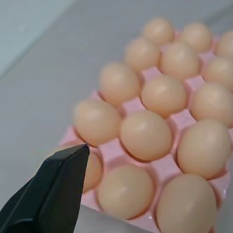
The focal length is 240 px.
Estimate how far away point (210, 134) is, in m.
0.168
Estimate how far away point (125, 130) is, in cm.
17.7
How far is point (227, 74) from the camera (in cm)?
20.9
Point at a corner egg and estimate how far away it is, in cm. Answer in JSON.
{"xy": [186, 209], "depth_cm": 14.2}
